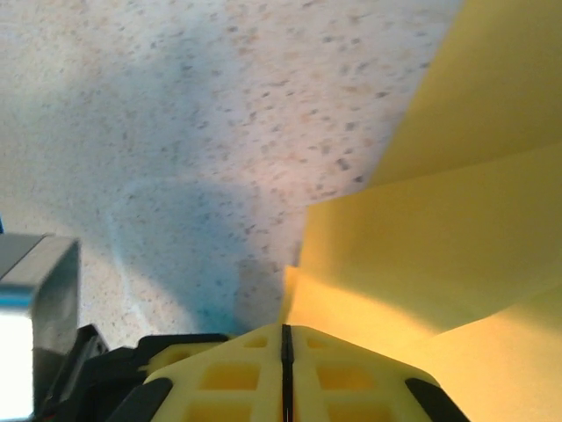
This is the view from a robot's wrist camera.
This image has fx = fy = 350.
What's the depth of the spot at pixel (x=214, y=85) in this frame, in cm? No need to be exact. 15cm
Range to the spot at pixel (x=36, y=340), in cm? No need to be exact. 9cm
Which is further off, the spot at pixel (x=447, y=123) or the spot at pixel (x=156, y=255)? The spot at pixel (x=156, y=255)
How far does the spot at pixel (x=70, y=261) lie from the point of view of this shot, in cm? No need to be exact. 11cm
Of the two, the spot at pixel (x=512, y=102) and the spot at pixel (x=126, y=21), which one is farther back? The spot at pixel (x=126, y=21)
